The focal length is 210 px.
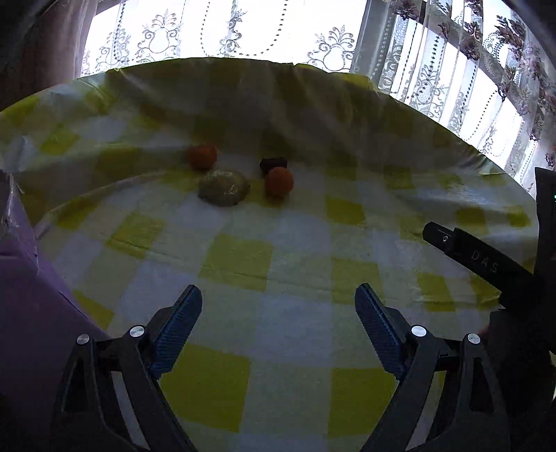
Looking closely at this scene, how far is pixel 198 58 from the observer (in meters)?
0.253

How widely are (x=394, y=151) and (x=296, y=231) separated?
26.4 cm

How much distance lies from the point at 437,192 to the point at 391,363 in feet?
1.136

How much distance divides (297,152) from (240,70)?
17.0 cm

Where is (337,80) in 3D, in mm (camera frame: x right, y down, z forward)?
(98, -252, 285)

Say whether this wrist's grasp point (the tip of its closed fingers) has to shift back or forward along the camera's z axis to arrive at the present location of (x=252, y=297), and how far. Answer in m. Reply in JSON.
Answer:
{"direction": "forward", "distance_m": 0.033}

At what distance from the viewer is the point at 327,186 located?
0.316 metres

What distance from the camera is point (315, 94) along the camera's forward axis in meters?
0.295

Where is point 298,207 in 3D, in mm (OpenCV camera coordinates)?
(23, -29, 263)

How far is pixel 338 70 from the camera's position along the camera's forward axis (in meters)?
0.375

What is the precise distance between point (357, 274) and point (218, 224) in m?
0.149

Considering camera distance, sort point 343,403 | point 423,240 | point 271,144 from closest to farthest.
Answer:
point 343,403
point 423,240
point 271,144

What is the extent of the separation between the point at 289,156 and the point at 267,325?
26.9 cm

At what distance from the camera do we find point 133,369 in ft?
0.150

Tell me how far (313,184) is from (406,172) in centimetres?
18.8

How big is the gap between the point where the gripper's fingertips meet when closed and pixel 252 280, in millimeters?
51

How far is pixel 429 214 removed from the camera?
282 millimetres

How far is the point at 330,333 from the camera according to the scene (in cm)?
15.1

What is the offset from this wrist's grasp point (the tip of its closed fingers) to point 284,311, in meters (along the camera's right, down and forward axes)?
(0.004, 0.028, 0.028)

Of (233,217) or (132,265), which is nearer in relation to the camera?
(132,265)

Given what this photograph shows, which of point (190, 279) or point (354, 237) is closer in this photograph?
point (190, 279)

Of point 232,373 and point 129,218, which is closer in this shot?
point 232,373

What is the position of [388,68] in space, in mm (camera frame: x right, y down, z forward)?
(241, -359, 326)

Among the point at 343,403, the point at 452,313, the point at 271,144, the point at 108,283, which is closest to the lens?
the point at 343,403

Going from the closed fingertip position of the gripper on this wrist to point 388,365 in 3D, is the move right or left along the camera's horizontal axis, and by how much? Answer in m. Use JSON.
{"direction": "right", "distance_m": 0.044}

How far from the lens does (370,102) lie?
30.4 centimetres

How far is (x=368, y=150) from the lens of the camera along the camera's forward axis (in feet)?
1.120
